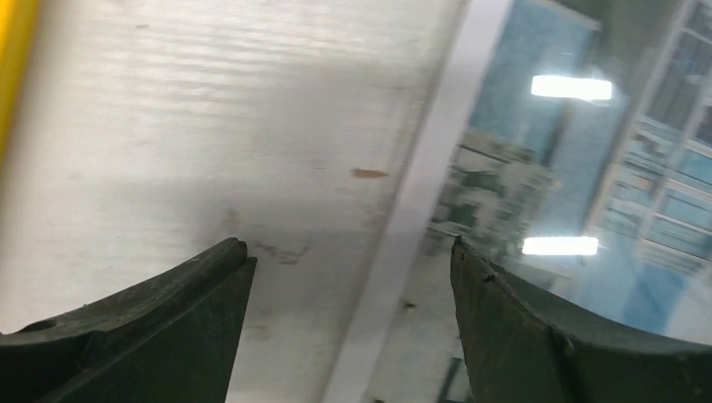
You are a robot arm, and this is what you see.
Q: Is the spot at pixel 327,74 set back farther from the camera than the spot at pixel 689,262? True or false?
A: false
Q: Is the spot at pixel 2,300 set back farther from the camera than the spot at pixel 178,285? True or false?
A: true
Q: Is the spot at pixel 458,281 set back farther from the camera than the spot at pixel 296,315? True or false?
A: false
